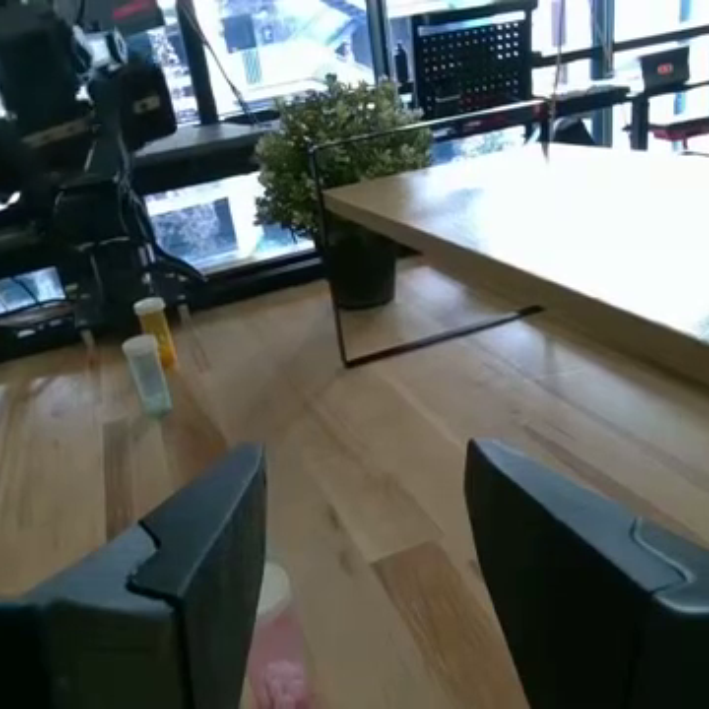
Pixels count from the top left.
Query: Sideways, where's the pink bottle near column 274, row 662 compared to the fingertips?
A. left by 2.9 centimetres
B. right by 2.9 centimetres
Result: A
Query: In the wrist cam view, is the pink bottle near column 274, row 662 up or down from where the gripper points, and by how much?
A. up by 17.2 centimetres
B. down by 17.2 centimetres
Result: B
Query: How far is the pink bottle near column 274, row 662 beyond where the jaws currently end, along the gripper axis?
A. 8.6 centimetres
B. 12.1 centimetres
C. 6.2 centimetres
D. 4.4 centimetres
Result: B
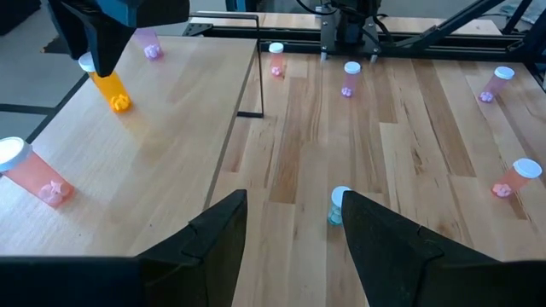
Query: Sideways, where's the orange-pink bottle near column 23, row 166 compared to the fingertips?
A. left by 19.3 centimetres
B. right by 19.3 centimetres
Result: A
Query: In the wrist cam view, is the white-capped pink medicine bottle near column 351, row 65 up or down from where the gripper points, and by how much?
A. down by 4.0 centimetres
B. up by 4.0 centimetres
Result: B
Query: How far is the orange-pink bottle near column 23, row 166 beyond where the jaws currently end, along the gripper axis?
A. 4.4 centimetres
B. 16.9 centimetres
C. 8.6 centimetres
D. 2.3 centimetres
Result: C
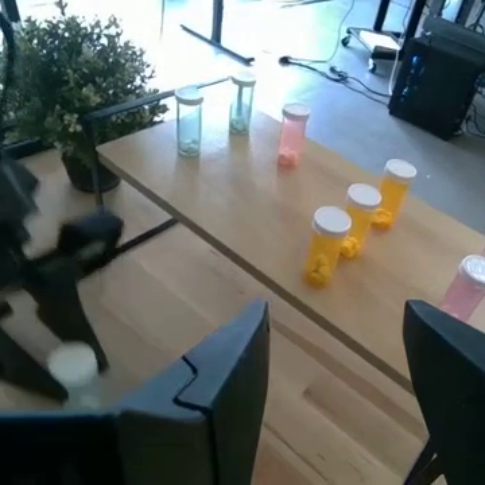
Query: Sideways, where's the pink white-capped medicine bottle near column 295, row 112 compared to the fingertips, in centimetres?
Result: left by 1.7 centimetres
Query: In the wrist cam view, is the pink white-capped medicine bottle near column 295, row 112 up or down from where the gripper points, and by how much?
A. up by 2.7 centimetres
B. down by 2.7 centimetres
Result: A
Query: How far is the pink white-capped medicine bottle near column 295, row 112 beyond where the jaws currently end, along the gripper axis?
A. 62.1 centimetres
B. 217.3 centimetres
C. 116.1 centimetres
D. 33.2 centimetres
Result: D
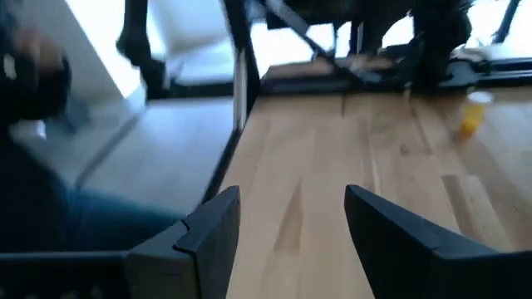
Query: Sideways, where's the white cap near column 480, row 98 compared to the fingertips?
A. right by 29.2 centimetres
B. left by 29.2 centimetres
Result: A
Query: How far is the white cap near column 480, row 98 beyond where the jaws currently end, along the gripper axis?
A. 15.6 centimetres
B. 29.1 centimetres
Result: B
